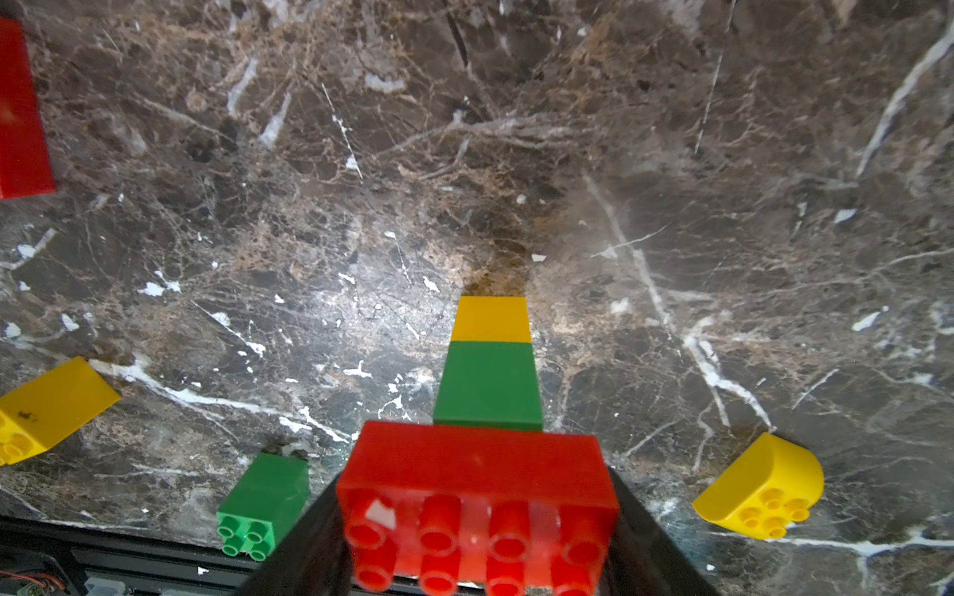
farther target (the green square near (488, 384), the red oblong brick):
green square
the yellow dome real-world length (inches):
2.3
the yellow square near (490, 317) z distance from camera (inches):
5.6
